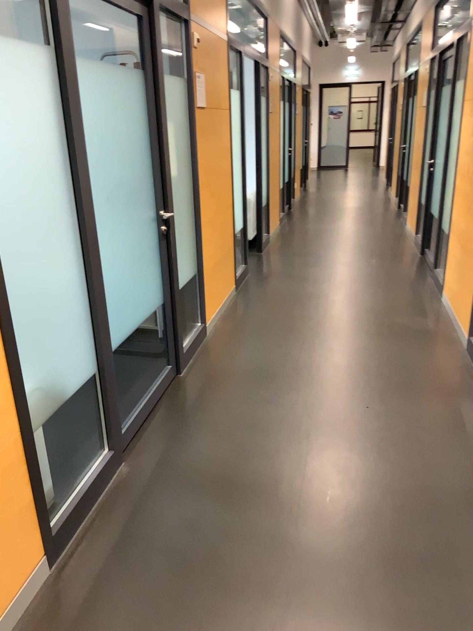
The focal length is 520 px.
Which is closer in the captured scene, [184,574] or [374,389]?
[184,574]

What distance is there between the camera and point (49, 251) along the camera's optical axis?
1.82 m

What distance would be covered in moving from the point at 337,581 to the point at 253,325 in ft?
7.86

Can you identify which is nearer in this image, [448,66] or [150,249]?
[150,249]

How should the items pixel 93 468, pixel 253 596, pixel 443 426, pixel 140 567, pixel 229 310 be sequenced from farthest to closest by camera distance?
pixel 229 310 > pixel 443 426 > pixel 93 468 > pixel 140 567 > pixel 253 596

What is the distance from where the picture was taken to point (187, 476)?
2336mm

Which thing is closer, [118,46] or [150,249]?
[150,249]

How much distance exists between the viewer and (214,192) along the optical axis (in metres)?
3.94

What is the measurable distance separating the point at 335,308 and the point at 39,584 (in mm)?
3094

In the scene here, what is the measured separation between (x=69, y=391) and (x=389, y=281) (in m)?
3.64

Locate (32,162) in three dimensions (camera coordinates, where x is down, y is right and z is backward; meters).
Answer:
(-0.47, -0.66, -1.70)

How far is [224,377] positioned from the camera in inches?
127

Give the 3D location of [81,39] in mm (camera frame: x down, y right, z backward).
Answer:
(-1866, -1070, -3627)

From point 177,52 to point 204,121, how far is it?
580 mm

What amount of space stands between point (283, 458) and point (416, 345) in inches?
63.5

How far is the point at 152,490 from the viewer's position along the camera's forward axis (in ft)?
7.36

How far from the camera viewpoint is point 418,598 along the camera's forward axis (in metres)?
1.70

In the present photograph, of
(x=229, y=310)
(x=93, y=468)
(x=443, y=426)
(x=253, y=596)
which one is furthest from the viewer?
(x=229, y=310)

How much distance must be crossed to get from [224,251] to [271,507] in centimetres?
245

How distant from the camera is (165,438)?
2619mm

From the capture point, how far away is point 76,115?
6.32 ft

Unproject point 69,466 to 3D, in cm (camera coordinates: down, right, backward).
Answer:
(68, -72, -226)

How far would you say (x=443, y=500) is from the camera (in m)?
2.14
